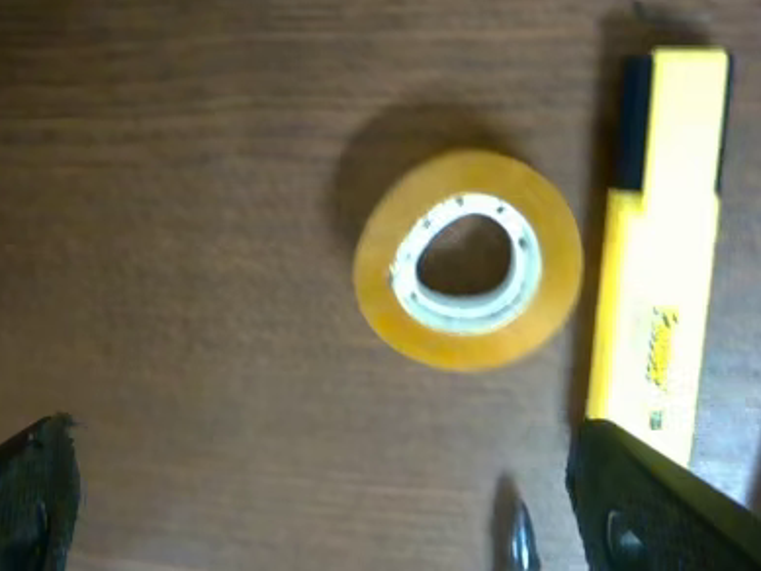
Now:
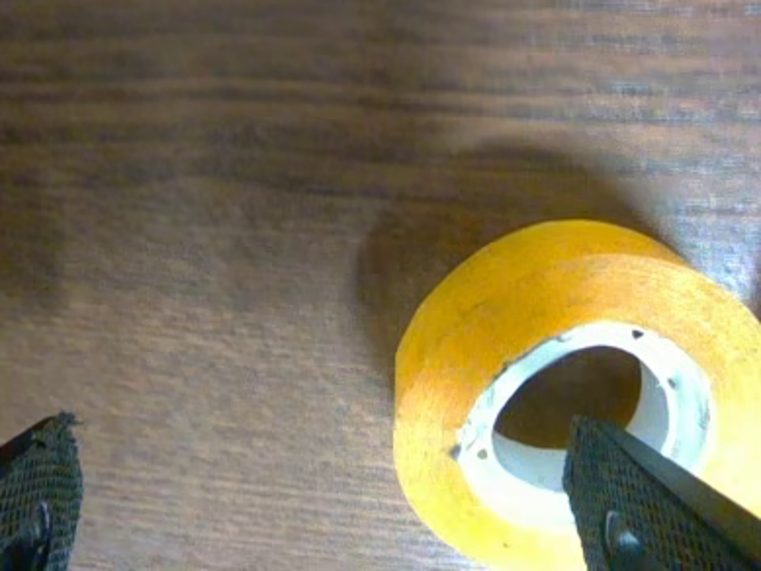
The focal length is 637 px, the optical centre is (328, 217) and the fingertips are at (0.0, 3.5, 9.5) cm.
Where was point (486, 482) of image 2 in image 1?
[411, 316]
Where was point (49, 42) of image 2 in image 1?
[152, 82]
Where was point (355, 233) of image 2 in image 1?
[334, 183]
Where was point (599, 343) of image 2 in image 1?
[477, 212]
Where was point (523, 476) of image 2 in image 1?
[438, 319]
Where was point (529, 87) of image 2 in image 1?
[431, 93]
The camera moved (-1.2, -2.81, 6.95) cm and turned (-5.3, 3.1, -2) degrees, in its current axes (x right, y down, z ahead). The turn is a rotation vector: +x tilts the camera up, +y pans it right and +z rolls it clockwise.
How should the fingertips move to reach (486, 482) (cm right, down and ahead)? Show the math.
Match in image 1: (411, 316)
Lens distortion: small
Without the rotation = (411, 316) rotated by (5.3, -3.1, 2) degrees = (373, 258)
Parallax in y = 258 - 482 = -224 px
Pixels from centre = 258 - 217 = 41 px
Depth = (focal length × move down - pixels from centre × move ahead) / parallax = (637 × (-2.81) - 41 × 6.95) / (-224) = (-1789.97 - 284.95) / (-224) = -2074.92 / (-224) = 9.3 cm
Right of the camera = (x - centre x) × depth / focal length = (486 - 328) × 9.3 / 637 = 2.3 cm
Down from the camera = (y - centre y) × depth / focal length = (482 - 217) × 9.3 / 637 = 3.9 cm
Offset = (right, down, depth) - fingertips = (2.3, 3.9, 9.3) - (0.0, 3.5, 9.5) = (2.3, 0.4, -0.2) cm
Between the fingers? maybe
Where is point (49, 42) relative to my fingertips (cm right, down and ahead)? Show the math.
Match in image 1: (152, 82)
Lens distortion: small
Without the rotation = (152, 82) rotated by (5.3, -3.1, 2) degrees = (115, 9)
Parallax in x = 115 - 49 = 66 px
Pixels from centre = 115 - 328 = -213 px
Depth = (focal length × move right - pixels from centre × move ahead) / parallax = (637 × (-1.2) - (-213) × 6.95) / 66 = (-764.4 - (-1480.35)) / 66 = 715.95 / 66 = 10.8 cm
Right of the camera = (x - centre x) × depth / focal length = (49 - 328) × 10.8 / 637 = -4.7 cm
Down from the camera = (y - centre y) × depth / focal length = (42 - 217) × 10.8 / 637 = -3.0 cm
Offset = (right, down, depth) - fingertips = (-4.7, -3.0, 10.8) - (0.0, 3.5, 9.5) = (-4.7, -6.5, 1.3) cm
Between the fingers? no
